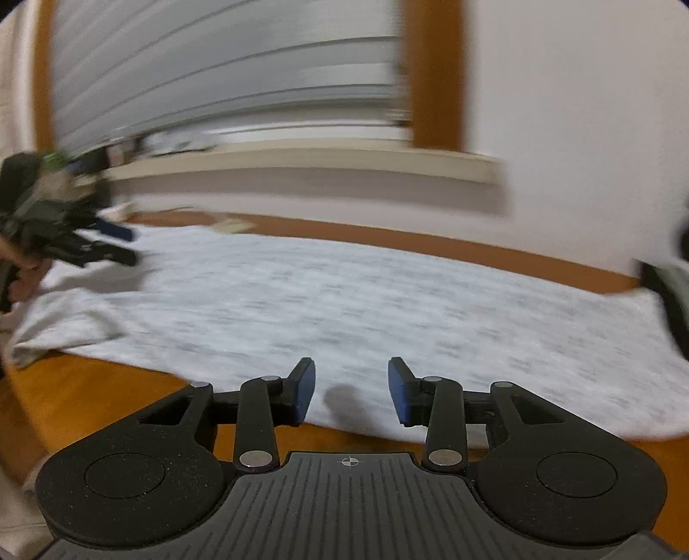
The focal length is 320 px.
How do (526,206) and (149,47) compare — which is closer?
(526,206)

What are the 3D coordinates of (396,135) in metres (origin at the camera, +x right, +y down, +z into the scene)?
(0.071, -0.228, 0.464)

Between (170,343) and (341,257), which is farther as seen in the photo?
(341,257)

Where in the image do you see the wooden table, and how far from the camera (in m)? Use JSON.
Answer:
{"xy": [107, 387], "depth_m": 0.182}

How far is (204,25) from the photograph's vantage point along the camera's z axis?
0.433m

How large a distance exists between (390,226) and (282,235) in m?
0.147

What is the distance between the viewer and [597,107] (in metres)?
0.257

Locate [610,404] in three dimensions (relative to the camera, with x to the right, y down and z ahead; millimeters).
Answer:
(176, 82, 155)

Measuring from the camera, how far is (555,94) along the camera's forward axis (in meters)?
0.274

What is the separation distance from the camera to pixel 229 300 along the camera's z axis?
27.4 cm

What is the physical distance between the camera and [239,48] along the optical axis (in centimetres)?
44.4

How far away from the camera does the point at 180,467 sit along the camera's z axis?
1.85 inches

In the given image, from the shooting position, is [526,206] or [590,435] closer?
[590,435]

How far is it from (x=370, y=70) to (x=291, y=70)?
135 millimetres

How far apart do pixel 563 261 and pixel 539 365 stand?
0.767ft

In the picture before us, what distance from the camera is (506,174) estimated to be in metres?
0.346

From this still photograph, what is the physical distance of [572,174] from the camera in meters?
0.310

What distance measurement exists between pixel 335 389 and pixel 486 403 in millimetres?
114
